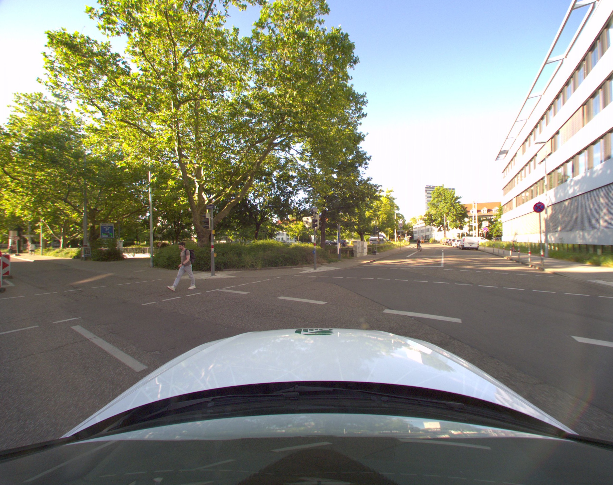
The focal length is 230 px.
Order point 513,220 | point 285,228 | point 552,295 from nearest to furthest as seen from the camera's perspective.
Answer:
1. point 552,295
2. point 285,228
3. point 513,220

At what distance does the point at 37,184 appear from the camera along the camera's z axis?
71.3ft

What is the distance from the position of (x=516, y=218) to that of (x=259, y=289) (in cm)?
5237

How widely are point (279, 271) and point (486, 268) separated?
11006mm

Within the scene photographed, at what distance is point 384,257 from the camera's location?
2137cm

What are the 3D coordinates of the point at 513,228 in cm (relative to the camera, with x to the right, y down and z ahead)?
(3892, -231, 4398)

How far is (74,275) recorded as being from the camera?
42.1 ft

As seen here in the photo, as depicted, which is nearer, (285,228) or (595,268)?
(595,268)

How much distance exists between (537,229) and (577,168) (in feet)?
43.0

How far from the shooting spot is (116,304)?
6.07 metres

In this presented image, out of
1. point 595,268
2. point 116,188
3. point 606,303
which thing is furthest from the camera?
point 116,188

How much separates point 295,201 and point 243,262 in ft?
39.8

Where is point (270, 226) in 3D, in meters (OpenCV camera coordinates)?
(-7.36, -2.57, 41.73)

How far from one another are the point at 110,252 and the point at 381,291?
86.0 ft

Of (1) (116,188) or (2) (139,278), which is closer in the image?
(2) (139,278)

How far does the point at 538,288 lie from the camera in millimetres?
7344

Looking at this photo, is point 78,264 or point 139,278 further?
point 78,264

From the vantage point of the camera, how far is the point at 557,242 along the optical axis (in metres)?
24.5

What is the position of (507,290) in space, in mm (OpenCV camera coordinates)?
(5938, 1465, 6915)

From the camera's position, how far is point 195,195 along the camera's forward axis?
14324 mm

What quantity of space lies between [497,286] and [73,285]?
15920 mm

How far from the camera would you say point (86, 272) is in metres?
14.1

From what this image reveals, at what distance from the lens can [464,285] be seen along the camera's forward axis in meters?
7.65
